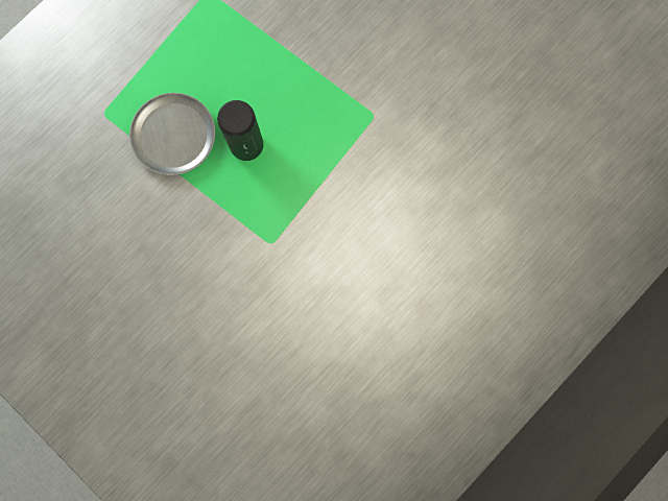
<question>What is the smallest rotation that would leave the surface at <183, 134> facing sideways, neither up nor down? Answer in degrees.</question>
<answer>90 deg</answer>
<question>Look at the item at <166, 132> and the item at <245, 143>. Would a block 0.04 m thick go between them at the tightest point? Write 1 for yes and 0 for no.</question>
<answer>0</answer>
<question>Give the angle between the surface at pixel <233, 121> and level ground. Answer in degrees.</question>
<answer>0 deg</answer>
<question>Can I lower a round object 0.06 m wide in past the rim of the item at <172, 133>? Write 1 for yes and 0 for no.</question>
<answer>1</answer>
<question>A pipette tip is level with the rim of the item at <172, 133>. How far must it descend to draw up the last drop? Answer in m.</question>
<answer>0.01 m</answer>
